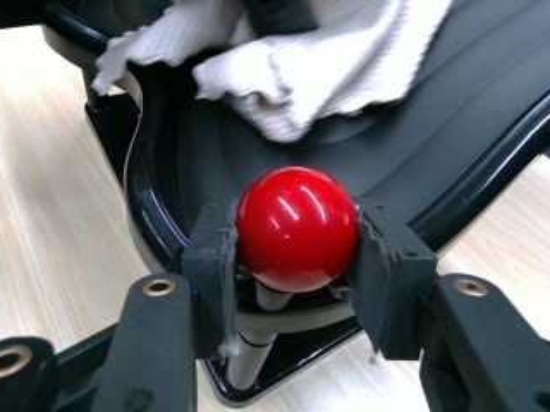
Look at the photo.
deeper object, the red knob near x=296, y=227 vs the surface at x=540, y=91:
surface at x=540, y=91
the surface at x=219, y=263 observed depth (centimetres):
7.2
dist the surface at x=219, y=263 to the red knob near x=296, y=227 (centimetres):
2.1
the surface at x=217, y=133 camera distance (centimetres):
16.0
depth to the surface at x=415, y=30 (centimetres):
14.8
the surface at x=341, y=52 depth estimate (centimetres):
14.5
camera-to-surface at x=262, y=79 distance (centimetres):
14.5
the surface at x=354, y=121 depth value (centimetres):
15.0
